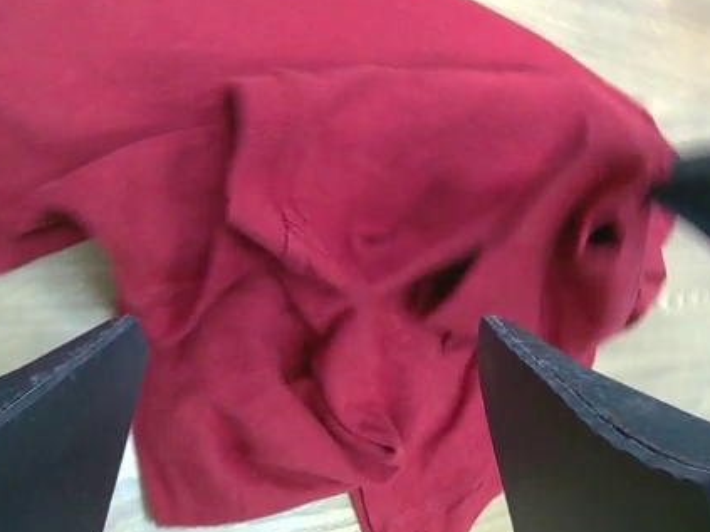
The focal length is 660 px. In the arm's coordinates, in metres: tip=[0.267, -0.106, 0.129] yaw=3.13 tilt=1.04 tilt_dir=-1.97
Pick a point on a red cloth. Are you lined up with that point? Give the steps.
Red cloth: pixel (324, 163)
Going straight down, the gripper lands at: (173, 314)
Gap right in the image ≈ 0.052 m
Gap up in the image ≈ 0.054 m
Image right, in the arm's axes = (cos(yaw), sin(yaw)) = (cos(3.13), sin(3.13)) = (-1.000, 0.012)
Image up, in the arm's axes = (-sin(yaw), cos(yaw)) = (-0.012, -1.000)
Move = gap right × image right + gap up × image up = 0.052 × (-1.000, 0.012) + 0.054 × (-0.012, -1.000) = (-0.053, -0.053) m
Target = tip + move = (0.267, -0.106) + (-0.053, -0.053) = (0.214, -0.159) m
Distance to move = √((-0.053)² + (-0.053)²) = 0.075 m
Lined up (within 0.02 m)? 0.075 ≥ 0.02, so no
